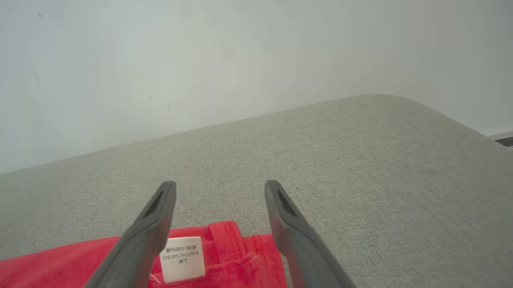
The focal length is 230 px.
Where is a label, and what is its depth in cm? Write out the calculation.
Pixel: (182, 254)
Endpoints: (160, 261), (203, 254)
Apparent span = sqrt((203 - 160)^2 + (261 - 254)^2) = 44 px
Actual span ≈ 2.6 cm
Depth = focal length * actual span / apparent span = 230 * 2.6 / 44 = 13.6 cm
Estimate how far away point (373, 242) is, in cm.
16.5
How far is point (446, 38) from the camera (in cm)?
45.4
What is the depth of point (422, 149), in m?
0.238
